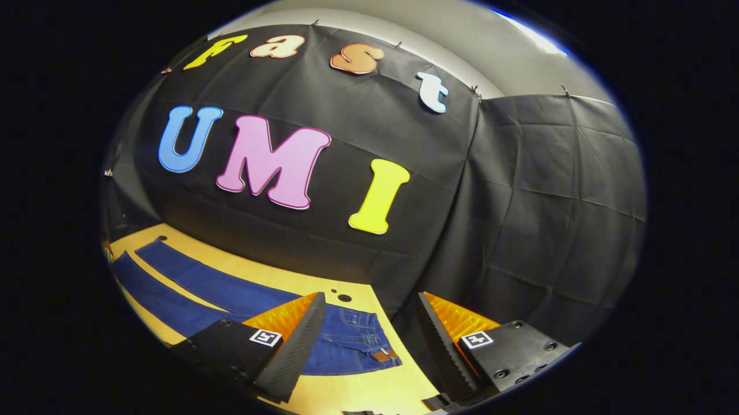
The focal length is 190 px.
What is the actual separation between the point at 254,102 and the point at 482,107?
112.8 centimetres

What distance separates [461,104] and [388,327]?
1.152 m

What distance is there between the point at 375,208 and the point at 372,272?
323 millimetres

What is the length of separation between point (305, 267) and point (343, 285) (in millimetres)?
176

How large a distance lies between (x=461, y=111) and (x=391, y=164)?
1.815 ft

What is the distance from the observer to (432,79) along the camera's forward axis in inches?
24.94

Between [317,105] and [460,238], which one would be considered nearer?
[317,105]

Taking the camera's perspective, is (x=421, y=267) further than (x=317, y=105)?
Yes

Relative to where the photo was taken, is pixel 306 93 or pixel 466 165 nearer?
pixel 306 93

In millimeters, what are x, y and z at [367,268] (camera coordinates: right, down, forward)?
(-12, 267, 739)

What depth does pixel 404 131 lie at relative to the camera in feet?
2.074

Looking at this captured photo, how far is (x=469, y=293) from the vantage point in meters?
0.636

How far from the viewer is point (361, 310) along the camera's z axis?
0.558 m

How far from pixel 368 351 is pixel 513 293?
58.4cm

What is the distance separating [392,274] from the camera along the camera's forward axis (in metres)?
0.794

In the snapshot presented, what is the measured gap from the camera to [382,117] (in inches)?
23.30

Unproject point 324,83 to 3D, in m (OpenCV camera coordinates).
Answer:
(-0.165, -0.526, 0.499)

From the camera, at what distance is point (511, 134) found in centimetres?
60.7

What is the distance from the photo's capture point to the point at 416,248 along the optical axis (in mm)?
796

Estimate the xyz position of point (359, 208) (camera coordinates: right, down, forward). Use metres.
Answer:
(-0.037, -0.012, 0.650)

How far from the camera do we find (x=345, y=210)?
633 mm
